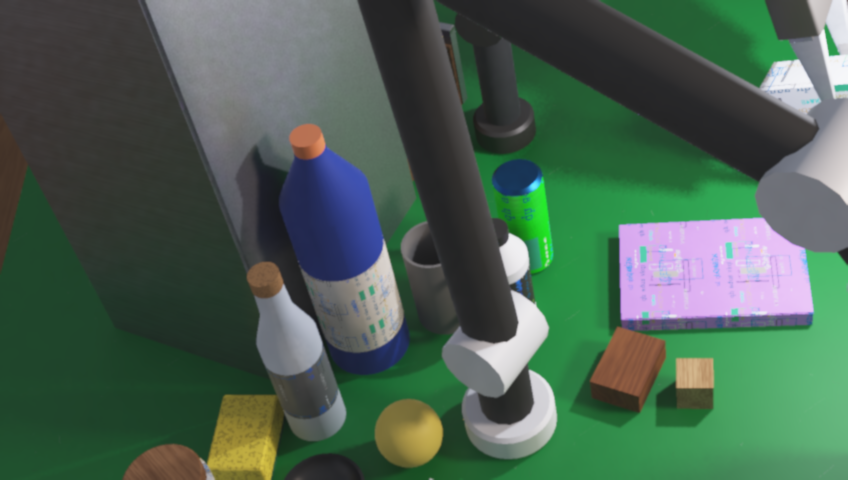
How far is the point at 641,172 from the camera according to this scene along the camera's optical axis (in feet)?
5.140

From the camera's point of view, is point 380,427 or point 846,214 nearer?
point 846,214

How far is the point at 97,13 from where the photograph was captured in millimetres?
1097

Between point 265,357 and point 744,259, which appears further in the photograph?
point 744,259

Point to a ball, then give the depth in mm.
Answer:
(408, 433), 1304 mm

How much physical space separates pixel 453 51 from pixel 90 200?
1.622ft

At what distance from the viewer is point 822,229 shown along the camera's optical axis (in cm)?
87.5

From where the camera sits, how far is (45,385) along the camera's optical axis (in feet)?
4.912

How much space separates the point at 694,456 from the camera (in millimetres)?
1307

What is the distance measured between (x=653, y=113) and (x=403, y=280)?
0.655 m

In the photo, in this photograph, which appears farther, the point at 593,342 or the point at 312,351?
the point at 593,342

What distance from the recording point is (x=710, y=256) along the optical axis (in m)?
1.442

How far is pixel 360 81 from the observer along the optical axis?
4.613ft

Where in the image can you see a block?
(628, 369)

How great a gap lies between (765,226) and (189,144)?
63.9 centimetres

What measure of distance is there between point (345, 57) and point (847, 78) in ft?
1.706

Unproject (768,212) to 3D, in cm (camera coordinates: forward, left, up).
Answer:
(89.4, -22.7, 1.8)

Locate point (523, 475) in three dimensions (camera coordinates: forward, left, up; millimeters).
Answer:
(1323, -97, -230)

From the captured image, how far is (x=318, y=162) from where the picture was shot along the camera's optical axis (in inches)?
48.95
